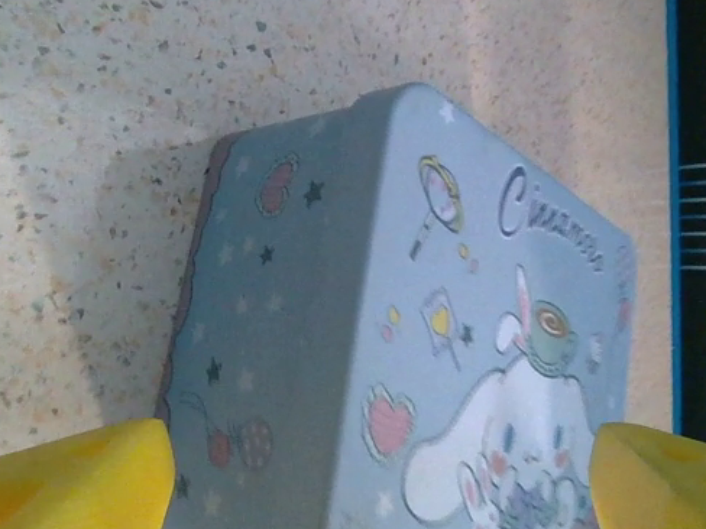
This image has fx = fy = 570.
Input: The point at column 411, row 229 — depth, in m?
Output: 0.127 m.
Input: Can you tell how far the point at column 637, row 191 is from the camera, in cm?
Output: 47.5 cm.
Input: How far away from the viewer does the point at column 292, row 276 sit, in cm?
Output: 13.3 cm.
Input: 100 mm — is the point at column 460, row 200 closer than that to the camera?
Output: No.
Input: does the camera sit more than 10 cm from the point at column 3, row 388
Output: Yes.
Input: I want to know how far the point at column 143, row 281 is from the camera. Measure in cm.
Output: 16.2 cm.
